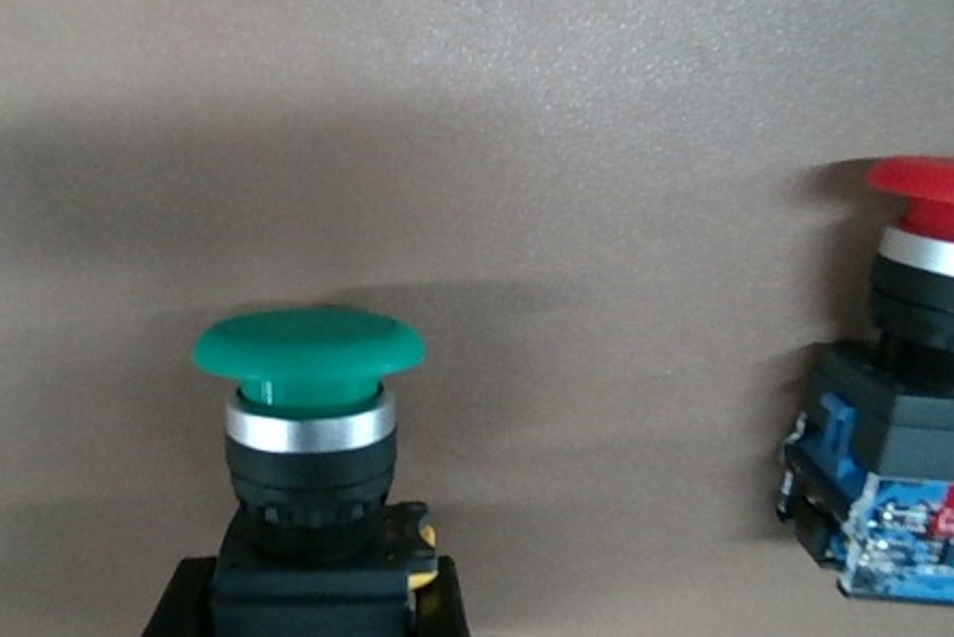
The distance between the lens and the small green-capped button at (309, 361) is 13.3 cm.
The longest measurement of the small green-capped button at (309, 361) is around 3.8 cm.
